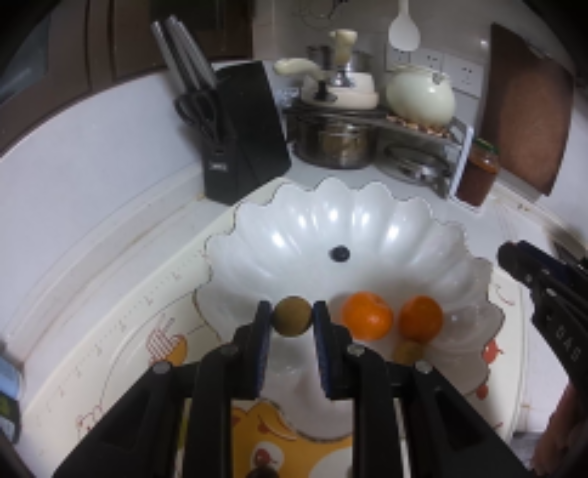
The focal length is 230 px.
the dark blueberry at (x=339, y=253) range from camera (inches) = 10.3
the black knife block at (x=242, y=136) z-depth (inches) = 11.8
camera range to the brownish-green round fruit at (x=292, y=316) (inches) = 4.3
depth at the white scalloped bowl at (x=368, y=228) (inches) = 11.2
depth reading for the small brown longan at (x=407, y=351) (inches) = 6.4
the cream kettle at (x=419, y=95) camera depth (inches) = 12.2
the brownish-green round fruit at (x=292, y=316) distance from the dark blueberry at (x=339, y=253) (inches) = 6.4
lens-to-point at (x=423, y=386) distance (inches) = 2.1
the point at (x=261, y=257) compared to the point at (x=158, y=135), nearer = point at (x=261, y=257)
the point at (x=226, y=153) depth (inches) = 12.3
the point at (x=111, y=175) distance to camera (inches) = 9.7
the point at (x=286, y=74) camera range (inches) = 10.0
